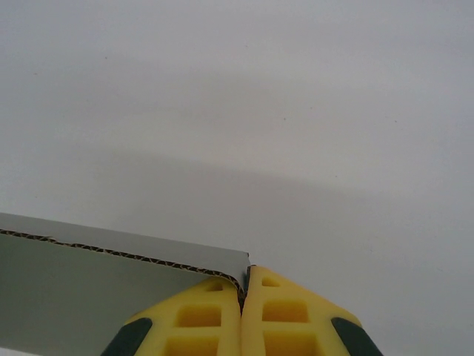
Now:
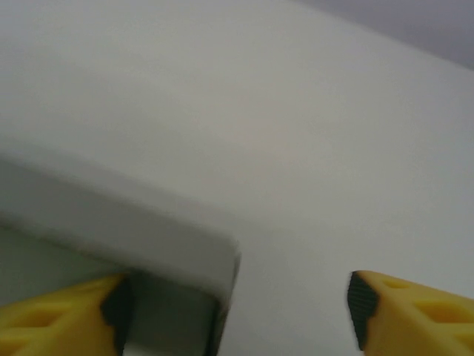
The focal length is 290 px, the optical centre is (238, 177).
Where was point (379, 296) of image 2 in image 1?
on the gripper
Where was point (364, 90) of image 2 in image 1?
[460, 94]
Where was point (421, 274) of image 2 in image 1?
out of view
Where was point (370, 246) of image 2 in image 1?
out of view
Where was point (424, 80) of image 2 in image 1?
out of view
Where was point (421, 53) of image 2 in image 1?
out of view
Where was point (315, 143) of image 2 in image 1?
[391, 200]
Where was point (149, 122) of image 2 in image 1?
[178, 212]
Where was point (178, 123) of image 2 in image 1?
[211, 206]
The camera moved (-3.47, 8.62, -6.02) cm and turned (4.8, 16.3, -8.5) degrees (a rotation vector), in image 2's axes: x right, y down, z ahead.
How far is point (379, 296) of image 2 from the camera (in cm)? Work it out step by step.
Match in image 1: it moves with the camera, so can't triangulate
Depth ≈ 7.3 cm
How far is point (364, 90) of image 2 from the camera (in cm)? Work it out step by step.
Match in image 1: (460, 94)
Lens distortion: small
Without the rotation = (460, 94) rotated by (-4.8, -16.3, 8.5) degrees = (354, 153)
Parallax in y = 153 - 90 = 63 px
Pixels from centre = 153 - 177 = -24 px
Depth = (focal length * move down - pixels from centre * move ahead) / parallax = (290 * 8.62 - (-24) * (-6.02)) / 63 = (2499.8 - 144.48) / 63 = 2355.32 / 63 = 37.4 cm
